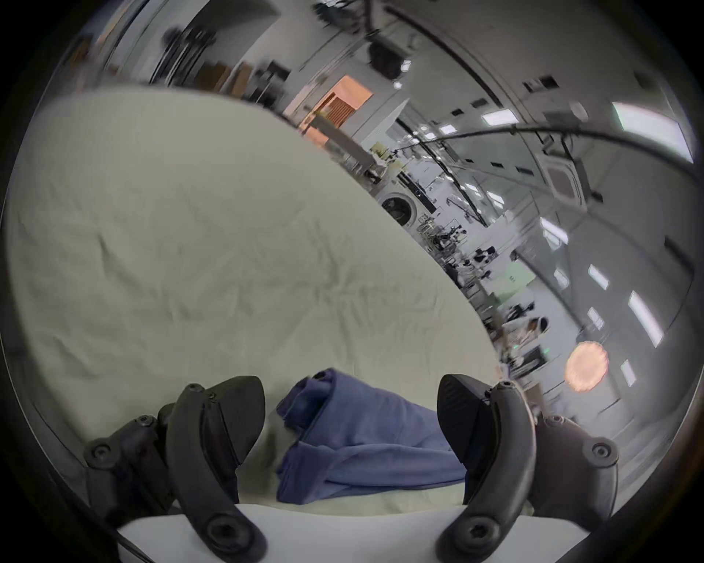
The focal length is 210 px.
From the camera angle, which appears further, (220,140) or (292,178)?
(292,178)

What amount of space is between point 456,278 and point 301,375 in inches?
215.39

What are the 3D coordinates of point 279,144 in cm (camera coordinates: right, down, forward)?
(-22.5, -42.8, 52.8)

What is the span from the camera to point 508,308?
4.032m

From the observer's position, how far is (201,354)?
0.370ft

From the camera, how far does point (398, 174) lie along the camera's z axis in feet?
6.241

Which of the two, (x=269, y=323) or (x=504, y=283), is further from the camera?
(x=504, y=283)

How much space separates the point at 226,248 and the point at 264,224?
80mm

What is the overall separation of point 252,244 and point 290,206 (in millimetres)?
143

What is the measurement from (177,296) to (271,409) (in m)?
0.111

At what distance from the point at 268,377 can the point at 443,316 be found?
56.5cm

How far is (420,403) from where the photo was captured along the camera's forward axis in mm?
254

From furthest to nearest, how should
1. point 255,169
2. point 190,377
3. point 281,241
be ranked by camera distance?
point 255,169
point 281,241
point 190,377

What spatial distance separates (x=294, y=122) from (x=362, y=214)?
6.957 metres

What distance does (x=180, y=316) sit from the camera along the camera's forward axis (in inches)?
4.49

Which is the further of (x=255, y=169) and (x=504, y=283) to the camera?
(x=504, y=283)

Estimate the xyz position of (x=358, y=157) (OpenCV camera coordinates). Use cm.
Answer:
(6.0, -120.5, 177.3)

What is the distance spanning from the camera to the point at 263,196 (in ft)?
0.941

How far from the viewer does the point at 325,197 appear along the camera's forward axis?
0.486 metres

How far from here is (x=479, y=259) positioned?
4.689 metres

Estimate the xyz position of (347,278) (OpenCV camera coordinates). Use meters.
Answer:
(-0.007, -0.005, 0.319)

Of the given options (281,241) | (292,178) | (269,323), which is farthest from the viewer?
(292,178)

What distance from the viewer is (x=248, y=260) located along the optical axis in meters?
0.196
